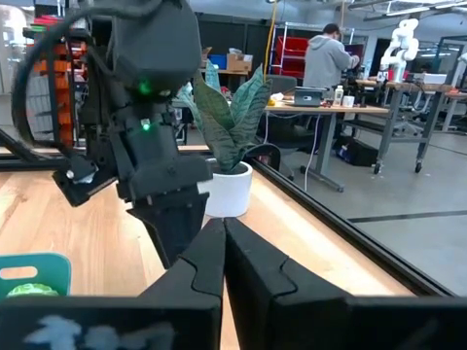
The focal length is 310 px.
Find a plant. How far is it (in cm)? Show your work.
Pixel: (227, 124)
Opposite edges: (198, 128), (270, 87)
Span in pixels = √((270 − 198)² + (128 − 87)²) = 83 px
Actual span ≈ 11.9 cm
Distance = focal length × actual span / span in pixels = 310 × 11.9 / 83 = 44.4 cm
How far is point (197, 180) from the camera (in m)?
0.219
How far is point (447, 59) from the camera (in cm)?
437.2
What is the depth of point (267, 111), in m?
2.363
